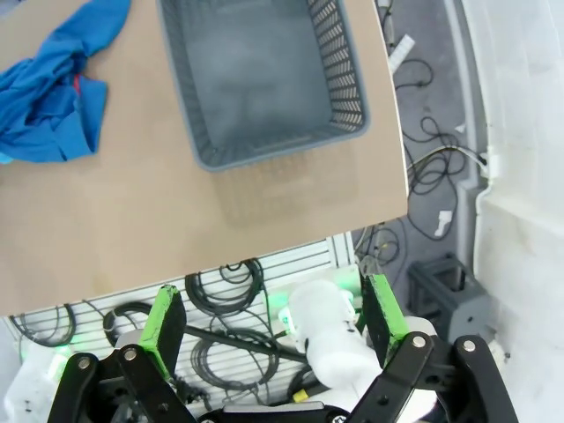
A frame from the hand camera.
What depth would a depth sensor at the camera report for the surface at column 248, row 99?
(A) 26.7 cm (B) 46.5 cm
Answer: B
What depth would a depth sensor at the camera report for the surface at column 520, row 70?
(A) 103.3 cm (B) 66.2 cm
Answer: A
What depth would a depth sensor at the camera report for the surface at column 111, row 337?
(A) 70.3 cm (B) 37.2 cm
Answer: A
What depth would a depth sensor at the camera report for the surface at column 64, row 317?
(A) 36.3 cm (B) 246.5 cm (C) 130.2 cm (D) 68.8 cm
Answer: D
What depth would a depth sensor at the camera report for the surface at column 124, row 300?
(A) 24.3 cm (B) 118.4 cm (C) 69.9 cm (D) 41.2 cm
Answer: C
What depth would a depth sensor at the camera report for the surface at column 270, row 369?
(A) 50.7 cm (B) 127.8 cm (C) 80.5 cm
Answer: C
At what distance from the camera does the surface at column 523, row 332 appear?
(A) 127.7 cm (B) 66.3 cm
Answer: A
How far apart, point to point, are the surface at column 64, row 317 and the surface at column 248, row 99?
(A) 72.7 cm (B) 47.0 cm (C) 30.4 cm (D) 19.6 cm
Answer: A
